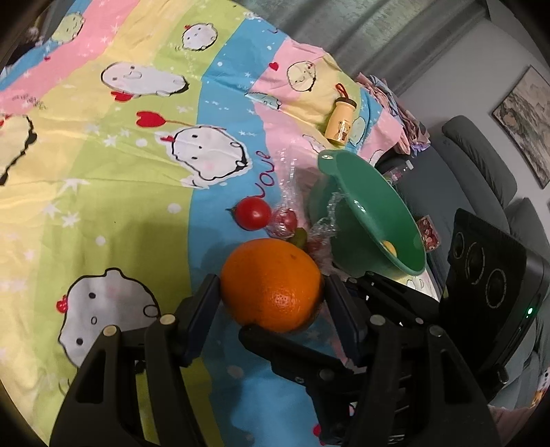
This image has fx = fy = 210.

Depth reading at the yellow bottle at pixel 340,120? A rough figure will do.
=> 515 millimeters
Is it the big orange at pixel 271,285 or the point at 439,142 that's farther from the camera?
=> the point at 439,142
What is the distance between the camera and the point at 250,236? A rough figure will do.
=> 198 millimeters
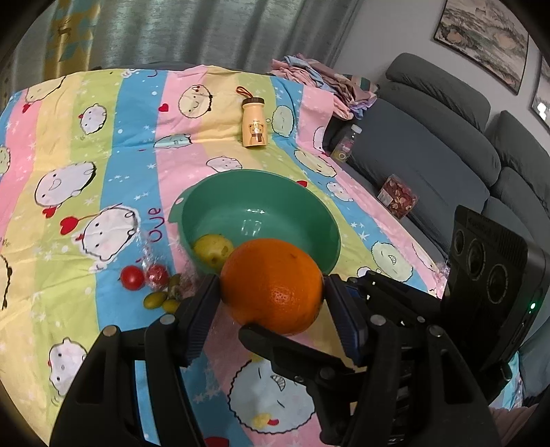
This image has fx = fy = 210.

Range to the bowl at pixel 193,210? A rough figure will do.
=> 264 millimeters
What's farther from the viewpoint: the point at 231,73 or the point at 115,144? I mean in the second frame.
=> the point at 231,73
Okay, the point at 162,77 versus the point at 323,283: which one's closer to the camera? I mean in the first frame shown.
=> the point at 323,283
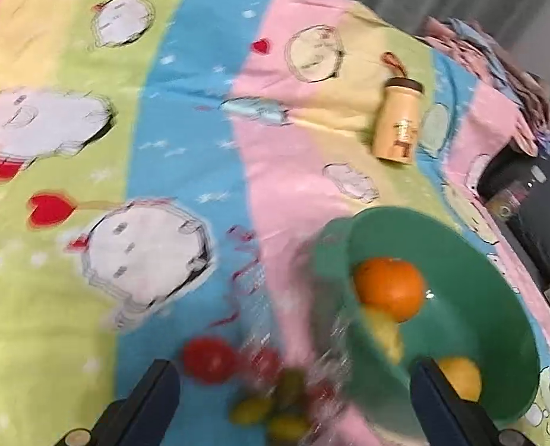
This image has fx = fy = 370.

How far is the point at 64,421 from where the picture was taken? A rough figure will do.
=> 157 millimeters
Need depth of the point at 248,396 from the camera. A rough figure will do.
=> 206 millimeters
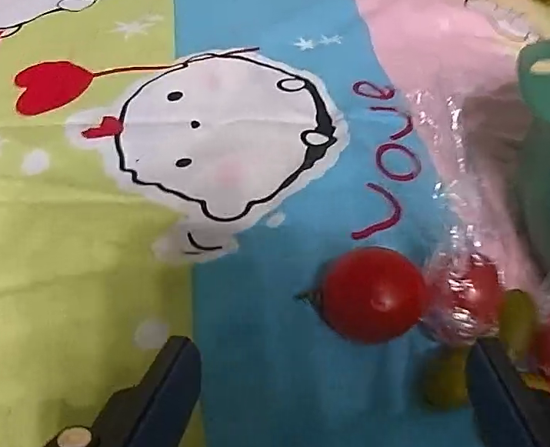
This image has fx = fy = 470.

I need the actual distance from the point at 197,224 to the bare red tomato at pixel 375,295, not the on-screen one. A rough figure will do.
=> 70 millimeters
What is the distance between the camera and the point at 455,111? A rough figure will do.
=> 248 millimeters
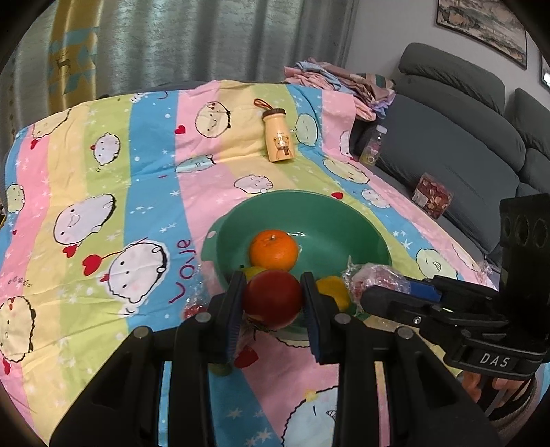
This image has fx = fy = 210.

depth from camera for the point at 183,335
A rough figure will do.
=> 65 millimeters
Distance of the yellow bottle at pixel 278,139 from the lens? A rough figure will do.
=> 501 millimeters
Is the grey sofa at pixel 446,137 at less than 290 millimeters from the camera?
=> nope
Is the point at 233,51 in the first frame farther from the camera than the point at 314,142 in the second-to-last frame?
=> yep
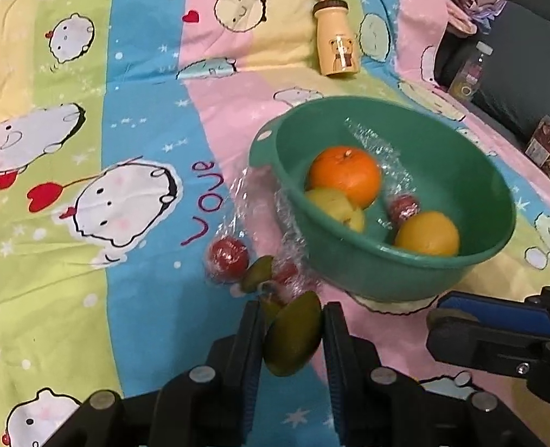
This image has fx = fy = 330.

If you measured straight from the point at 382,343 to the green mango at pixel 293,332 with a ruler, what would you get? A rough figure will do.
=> 131 millimeters
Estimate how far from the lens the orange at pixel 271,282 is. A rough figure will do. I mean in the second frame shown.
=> 101 millimeters
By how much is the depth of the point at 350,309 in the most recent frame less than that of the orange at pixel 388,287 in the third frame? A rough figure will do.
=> 45 millimeters
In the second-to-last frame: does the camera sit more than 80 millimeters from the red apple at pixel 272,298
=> yep
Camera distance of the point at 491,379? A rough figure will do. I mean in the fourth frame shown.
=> 92 millimeters
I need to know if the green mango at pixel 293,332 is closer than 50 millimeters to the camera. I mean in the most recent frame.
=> nope
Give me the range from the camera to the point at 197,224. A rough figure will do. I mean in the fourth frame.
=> 173 millimeters
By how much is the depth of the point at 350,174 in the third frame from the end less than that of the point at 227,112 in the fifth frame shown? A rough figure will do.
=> 276 millimeters
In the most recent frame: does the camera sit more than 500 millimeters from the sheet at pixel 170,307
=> nope
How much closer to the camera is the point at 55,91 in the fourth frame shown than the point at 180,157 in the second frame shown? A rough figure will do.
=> 225 millimeters
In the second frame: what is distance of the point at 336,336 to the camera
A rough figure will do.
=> 245 millimeters
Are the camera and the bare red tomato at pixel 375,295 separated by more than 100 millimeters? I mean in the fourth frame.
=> yep
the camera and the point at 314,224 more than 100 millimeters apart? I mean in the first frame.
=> yep
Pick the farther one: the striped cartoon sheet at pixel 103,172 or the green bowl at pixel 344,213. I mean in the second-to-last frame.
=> the striped cartoon sheet
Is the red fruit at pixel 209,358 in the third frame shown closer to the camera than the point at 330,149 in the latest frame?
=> yep
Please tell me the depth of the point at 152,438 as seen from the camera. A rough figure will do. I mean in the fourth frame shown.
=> 85 millimeters
